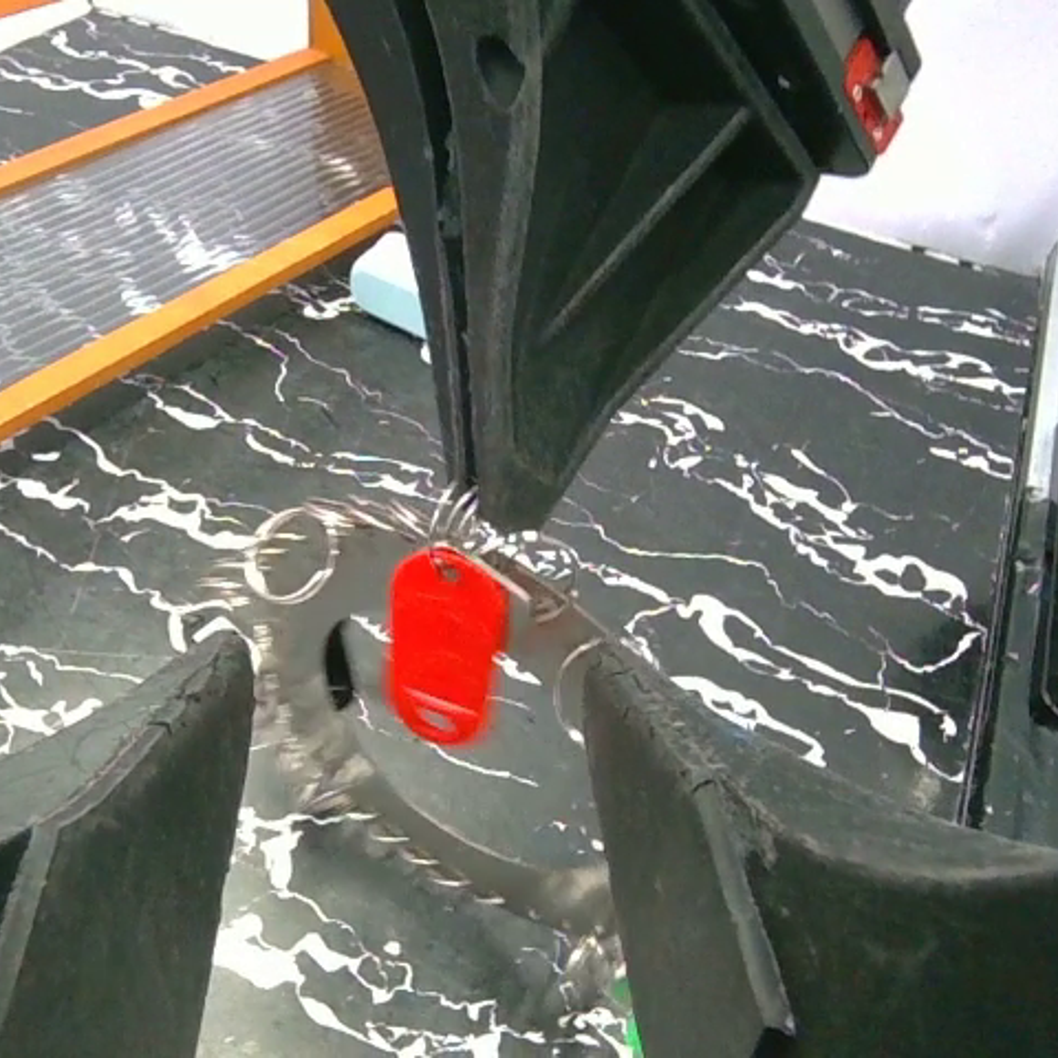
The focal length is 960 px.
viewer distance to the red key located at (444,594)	0.177 m
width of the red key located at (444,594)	0.023 m
